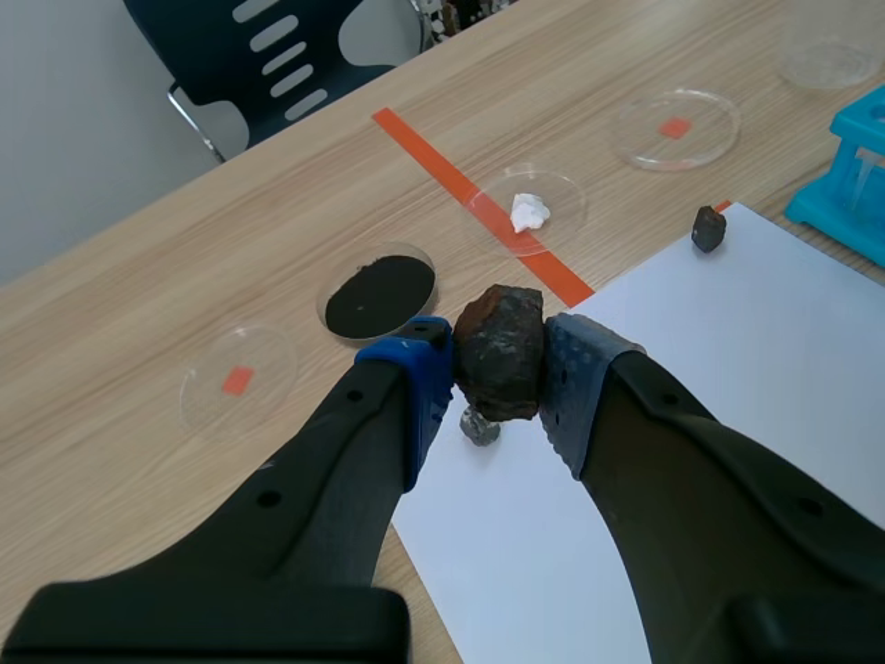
Could a parallel gripper set to 0.05 meters close around the dark brown mineral at [501, 343]? Write 1 for yes and 0 for no.
1

Longest visible extent of the dark brown mineral at [501, 343]? Roughly is fine.
0.04 meters end to end.

Guess how far the dark brown mineral at [501, 343] is from the lens. Roughly is fine.
About 0.14 meters from the camera.

